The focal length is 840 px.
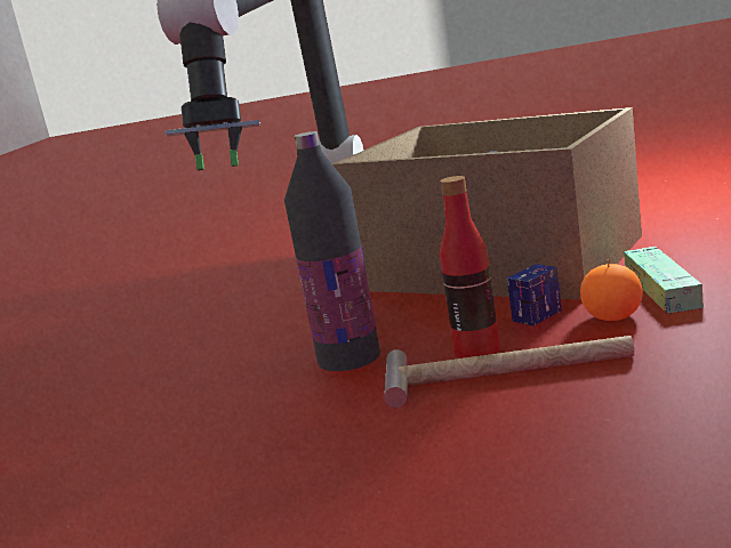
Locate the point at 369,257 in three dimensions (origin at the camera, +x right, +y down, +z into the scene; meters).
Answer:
(0.007, -0.027, 1.382)

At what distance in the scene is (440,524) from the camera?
2.463ft

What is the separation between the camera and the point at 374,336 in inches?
44.24

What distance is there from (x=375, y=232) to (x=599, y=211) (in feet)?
1.15

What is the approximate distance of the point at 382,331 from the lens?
4.008 ft

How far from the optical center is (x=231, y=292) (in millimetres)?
1535

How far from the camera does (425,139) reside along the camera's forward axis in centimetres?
158.3

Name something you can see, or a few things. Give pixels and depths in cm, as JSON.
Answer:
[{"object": "hammer", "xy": [496, 364], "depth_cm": 100.7}, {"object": "box", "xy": [665, 280], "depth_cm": 112.9}, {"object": "bottle", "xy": [466, 276], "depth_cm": 103.9}]

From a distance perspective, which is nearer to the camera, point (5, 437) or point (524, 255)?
point (5, 437)

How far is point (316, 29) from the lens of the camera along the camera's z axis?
1.47m

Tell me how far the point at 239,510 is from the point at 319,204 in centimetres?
39.2

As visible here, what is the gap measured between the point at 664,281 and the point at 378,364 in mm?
398

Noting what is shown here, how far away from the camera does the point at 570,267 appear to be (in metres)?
1.20

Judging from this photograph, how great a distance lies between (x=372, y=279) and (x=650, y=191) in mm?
668

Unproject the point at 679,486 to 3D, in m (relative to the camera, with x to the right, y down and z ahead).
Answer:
(0.277, 0.189, 0.745)

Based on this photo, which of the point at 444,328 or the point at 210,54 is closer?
the point at 210,54

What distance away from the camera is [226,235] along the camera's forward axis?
6.498ft

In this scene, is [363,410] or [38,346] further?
[38,346]
